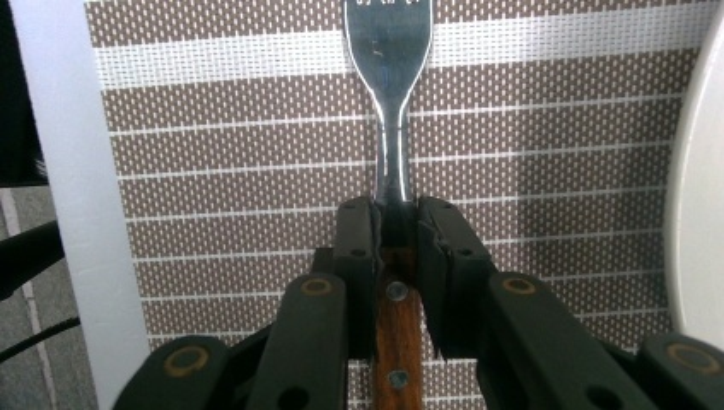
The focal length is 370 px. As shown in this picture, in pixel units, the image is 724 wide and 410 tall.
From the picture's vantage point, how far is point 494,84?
0.339ft

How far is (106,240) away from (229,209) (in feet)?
0.13

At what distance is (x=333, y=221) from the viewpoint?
0.11 m

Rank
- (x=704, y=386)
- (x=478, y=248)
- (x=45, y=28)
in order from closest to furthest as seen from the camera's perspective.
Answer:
(x=704, y=386) < (x=478, y=248) < (x=45, y=28)

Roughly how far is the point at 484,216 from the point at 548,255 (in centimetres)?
2.4

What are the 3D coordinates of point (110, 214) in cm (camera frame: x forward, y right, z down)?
(11.1, -7.5, 0.3)

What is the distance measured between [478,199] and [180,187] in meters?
0.09

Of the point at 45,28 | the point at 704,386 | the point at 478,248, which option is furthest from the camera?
the point at 45,28

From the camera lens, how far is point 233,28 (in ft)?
0.33

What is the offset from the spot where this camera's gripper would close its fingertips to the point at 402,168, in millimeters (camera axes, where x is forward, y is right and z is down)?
(-21, 1, -16)

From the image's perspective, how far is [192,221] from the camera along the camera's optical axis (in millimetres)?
111

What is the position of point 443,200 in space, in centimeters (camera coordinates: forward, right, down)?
(10.3, 2.3, -0.1)

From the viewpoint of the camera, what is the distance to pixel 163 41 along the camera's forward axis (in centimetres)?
10.0

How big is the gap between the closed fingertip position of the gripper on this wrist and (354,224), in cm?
3.1

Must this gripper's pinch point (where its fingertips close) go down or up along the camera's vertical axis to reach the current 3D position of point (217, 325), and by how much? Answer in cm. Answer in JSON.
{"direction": "down", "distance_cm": 3.2}

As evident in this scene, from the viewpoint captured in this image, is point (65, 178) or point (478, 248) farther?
point (65, 178)

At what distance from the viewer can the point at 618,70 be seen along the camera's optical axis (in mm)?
102

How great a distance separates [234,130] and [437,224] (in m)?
0.06

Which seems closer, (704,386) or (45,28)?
(704,386)

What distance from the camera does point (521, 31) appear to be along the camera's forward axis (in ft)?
0.33

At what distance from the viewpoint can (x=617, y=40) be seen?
10.0 cm

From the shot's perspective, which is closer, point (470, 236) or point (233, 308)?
point (470, 236)

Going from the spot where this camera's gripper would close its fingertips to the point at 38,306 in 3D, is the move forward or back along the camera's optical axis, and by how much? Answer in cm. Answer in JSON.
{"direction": "forward", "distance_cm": 61.1}

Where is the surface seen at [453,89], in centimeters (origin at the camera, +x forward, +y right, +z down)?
(10.4, 2.6, -3.2)

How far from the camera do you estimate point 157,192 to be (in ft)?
0.36

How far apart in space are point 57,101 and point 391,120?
0.10 meters

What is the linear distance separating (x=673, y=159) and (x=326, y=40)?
0.08 m
